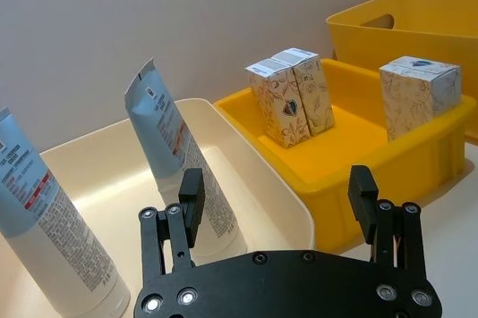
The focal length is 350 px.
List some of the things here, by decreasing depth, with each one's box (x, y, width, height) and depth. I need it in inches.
floral cardboard box: [272, 48, 63, 88]; 16.1 in
floral cardboard box: [246, 59, 64, 88]; 15.7 in
floral cardboard box: [380, 56, 81, 85]; 11.7 in
small yellow bin: [215, 60, 260, 192]; 11.1 in
blue and white tube: [125, 60, 122, 204]; 9.2 in

